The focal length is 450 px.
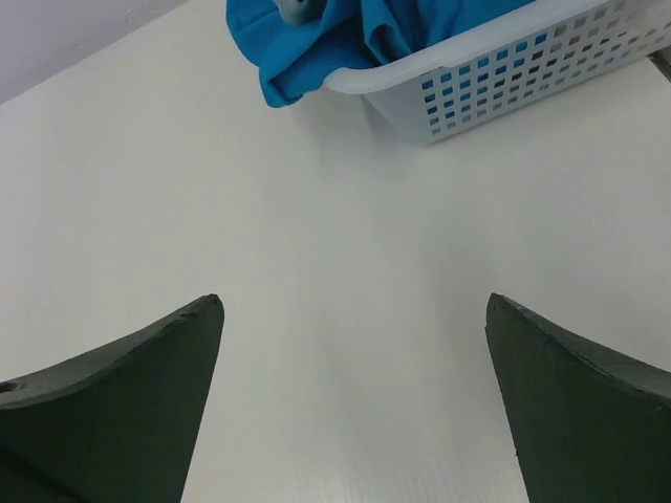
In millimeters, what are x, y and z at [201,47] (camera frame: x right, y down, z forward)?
(-141, -217, 488)

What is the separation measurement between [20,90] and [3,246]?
259 mm

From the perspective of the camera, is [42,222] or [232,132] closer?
[232,132]

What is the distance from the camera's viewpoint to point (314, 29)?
0.21 meters

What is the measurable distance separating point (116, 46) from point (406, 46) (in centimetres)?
48.2

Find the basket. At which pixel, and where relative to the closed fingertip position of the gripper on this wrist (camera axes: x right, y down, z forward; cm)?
[534,62], offset (10.6, -12.5, 10.0)

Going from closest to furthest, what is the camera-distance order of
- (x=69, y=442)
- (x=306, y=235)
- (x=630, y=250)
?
(x=69, y=442) → (x=630, y=250) → (x=306, y=235)

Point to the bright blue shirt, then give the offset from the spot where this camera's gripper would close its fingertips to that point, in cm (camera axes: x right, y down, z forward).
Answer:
(333,38), offset (-0.7, -12.2, 7.2)

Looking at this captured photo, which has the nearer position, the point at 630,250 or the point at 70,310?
the point at 630,250

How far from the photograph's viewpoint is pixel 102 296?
1.240 ft

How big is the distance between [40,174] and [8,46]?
0.625ft

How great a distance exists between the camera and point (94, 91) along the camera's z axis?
1.745ft

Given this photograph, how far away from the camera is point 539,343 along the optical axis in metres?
0.10

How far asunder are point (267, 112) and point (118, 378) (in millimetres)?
344

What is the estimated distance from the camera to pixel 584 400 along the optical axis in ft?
0.27

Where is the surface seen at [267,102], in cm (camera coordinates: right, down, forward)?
(-3.7, -8.2, 25.2)

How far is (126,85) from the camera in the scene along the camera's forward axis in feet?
1.68

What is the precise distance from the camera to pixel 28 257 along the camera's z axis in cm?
44.0

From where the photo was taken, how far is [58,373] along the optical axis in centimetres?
8.6
